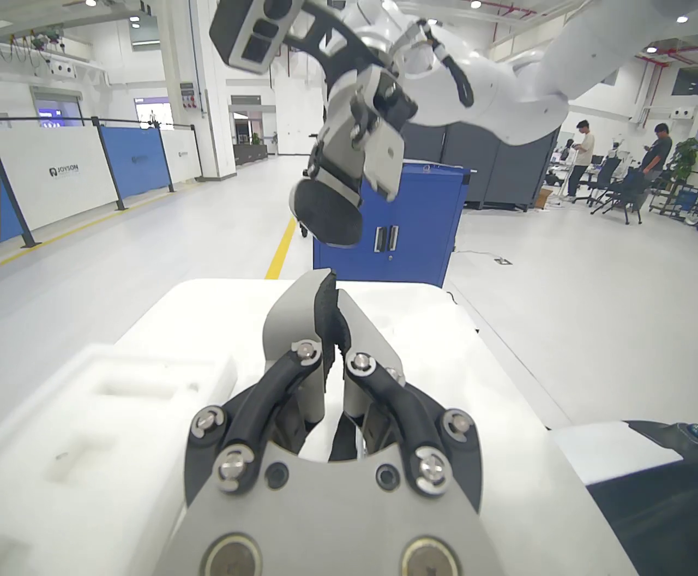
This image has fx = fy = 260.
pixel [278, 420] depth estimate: 8 cm
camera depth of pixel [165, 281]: 182 cm
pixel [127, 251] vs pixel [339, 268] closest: pixel [339, 268]
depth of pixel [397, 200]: 104 cm
